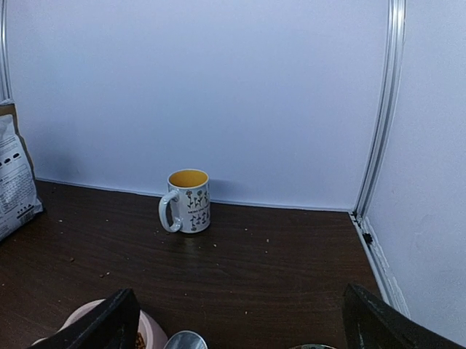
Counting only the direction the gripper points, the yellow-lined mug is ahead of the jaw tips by 13.9 inches.
